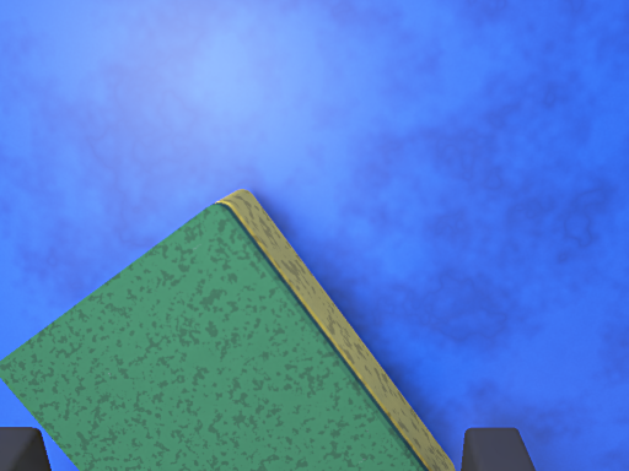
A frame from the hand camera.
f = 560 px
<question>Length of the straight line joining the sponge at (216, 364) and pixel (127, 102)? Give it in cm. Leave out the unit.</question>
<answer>7.8</answer>
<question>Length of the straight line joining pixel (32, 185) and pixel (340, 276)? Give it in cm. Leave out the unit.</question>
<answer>9.4</answer>
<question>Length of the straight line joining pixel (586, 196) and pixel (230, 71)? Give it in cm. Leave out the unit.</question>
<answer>10.5</answer>
